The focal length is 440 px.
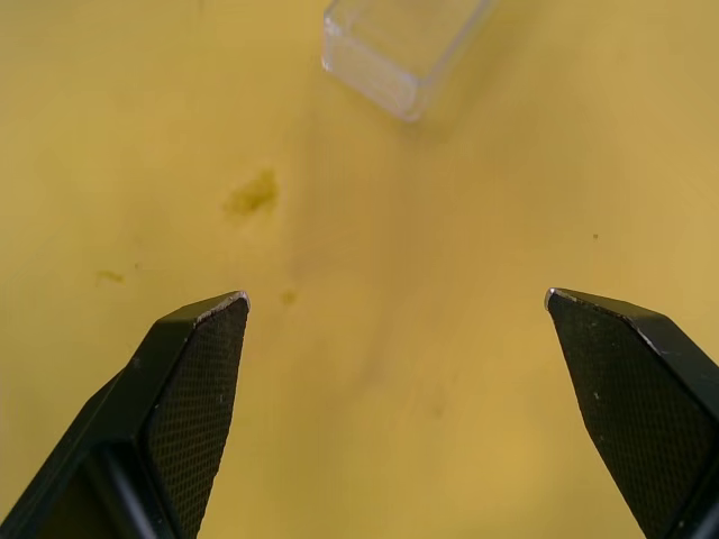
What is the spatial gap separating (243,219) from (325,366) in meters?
0.052

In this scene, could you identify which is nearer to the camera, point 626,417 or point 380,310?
point 626,417

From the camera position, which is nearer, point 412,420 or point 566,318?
point 566,318

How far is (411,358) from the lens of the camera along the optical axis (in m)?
0.132

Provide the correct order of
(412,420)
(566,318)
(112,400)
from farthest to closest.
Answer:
(412,420)
(566,318)
(112,400)

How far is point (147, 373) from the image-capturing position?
6.4cm

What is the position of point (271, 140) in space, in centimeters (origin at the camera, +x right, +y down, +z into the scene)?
(-3.0, -4.1, 14.1)

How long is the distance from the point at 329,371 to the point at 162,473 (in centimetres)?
7.2

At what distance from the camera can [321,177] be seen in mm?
140

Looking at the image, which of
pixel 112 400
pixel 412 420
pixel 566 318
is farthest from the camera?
pixel 412 420

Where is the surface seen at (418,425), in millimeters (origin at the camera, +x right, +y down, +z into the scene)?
(16, 46, 127)

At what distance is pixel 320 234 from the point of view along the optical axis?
0.138 meters

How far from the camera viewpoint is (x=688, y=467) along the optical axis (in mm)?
60

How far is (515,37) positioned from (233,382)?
139mm

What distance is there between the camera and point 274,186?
140mm

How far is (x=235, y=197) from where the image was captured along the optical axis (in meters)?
0.139

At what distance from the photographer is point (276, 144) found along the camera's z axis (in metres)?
0.141

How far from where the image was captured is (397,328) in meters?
0.134

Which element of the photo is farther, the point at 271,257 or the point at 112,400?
the point at 271,257

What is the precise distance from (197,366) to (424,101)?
109 mm

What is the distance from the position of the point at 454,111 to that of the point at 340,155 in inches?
1.56

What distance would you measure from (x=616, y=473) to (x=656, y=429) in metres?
0.016

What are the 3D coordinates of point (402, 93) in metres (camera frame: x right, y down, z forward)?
(0.013, -0.055, 0.136)
